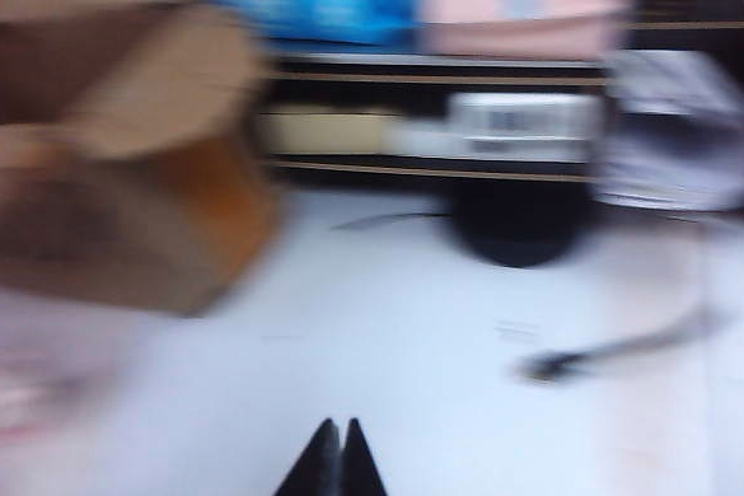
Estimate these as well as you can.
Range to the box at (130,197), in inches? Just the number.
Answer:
10.8
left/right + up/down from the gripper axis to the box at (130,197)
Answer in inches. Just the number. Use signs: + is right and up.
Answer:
(-4.8, -2.4)
